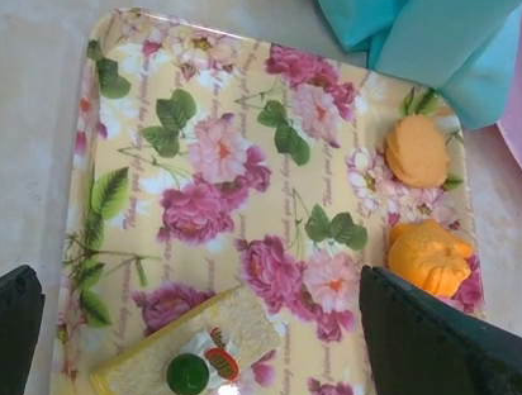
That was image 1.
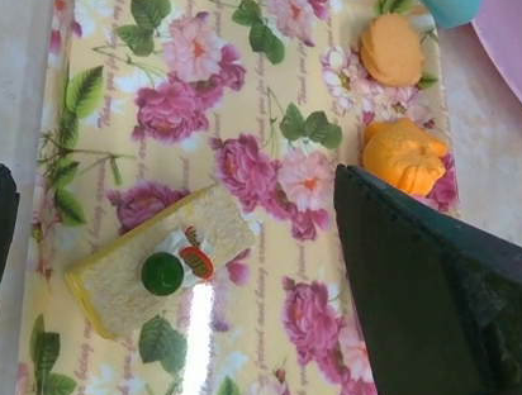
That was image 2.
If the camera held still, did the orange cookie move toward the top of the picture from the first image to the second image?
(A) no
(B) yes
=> B
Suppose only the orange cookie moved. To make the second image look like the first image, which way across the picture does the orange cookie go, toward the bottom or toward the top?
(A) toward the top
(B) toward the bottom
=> B
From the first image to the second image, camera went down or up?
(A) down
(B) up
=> A
